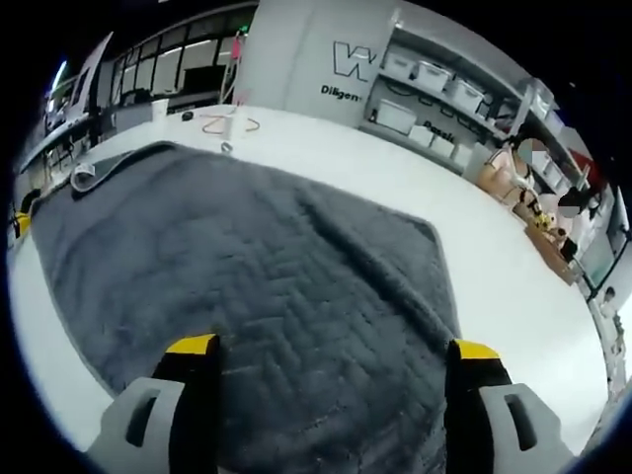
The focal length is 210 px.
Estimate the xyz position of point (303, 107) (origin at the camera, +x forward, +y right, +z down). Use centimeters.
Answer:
(211.8, -26.4, -166.9)

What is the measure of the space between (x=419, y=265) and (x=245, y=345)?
0.19 metres

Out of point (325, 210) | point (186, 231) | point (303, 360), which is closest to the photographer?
point (303, 360)

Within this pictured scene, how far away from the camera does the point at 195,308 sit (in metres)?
0.12

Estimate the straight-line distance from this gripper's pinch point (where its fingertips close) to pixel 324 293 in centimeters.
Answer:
4.1

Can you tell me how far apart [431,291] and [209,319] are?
0.20 m

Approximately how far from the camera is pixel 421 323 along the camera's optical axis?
0.15 meters

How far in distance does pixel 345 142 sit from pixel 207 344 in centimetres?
61.6

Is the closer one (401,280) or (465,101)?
(401,280)

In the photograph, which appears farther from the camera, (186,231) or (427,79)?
(427,79)

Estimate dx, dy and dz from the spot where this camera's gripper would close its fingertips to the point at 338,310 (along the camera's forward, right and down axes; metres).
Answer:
(0.027, -0.002, -0.005)

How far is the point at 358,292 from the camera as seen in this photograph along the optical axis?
0.17 metres

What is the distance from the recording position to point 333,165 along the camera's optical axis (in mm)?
387

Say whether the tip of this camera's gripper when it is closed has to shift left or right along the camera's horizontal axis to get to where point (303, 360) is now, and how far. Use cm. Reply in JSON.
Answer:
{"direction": "left", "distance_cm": 2.5}

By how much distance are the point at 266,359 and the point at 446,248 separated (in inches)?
10.83

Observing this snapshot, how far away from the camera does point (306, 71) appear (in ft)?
5.97

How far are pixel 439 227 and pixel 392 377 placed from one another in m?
0.27

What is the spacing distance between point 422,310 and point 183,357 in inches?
6.81

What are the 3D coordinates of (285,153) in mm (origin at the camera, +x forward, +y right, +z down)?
(380, -78, -181)

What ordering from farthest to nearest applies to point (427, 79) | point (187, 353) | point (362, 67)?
1. point (362, 67)
2. point (427, 79)
3. point (187, 353)

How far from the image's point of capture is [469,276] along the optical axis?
237mm

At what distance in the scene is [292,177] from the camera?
11.32 inches

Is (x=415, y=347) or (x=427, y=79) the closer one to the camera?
(x=415, y=347)

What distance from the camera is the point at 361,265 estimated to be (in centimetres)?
19.1

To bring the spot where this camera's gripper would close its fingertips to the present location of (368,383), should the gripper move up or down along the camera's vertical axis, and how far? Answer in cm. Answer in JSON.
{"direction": "down", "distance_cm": 3.7}

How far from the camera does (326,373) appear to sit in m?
0.12

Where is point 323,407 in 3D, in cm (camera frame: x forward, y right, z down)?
(9.8, -0.1, 9.8)
